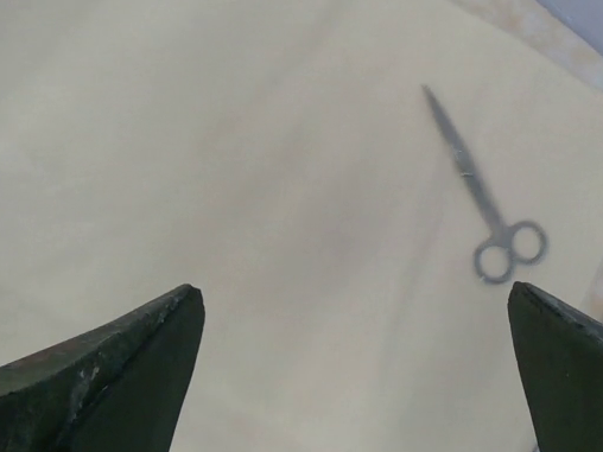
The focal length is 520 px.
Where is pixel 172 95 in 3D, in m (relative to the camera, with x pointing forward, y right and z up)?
(0.329, -0.078, 0.081)

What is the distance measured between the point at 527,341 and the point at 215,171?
0.23 meters

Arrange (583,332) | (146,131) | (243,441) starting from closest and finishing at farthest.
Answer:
(583,332), (243,441), (146,131)

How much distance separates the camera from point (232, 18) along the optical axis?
0.34 m

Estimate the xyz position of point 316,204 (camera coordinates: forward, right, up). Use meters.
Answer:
(0.322, 0.010, 0.013)

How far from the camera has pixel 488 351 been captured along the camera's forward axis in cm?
31.2

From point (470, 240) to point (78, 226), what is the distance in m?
0.24

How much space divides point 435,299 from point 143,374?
0.770 feet

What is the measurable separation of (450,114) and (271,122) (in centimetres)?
11.8

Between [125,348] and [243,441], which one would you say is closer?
[125,348]

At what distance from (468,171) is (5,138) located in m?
0.28

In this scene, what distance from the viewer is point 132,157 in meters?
0.32

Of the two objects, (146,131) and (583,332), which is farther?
(146,131)

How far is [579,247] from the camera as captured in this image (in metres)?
0.32

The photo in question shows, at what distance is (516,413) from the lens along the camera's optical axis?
0.31 meters

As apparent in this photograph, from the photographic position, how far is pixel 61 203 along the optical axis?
0.32m

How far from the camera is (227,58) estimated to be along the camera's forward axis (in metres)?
0.33

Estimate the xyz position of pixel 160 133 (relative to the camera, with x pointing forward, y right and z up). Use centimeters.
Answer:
(32.5, -8.4, 5.6)

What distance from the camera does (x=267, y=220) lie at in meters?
0.32

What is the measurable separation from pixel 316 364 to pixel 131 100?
0.20 metres

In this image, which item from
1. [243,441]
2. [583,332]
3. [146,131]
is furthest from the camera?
[146,131]

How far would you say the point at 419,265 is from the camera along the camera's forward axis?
1.043ft

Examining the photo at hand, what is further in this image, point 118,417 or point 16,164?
point 16,164
